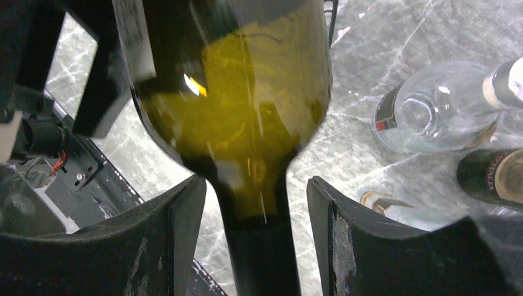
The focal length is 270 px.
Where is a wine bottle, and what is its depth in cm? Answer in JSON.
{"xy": [489, 174], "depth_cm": 30.7}
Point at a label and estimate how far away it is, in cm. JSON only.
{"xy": [129, 13], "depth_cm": 7.6}
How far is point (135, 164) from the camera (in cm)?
45.3
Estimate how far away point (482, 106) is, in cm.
20.4
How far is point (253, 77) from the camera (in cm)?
8.0
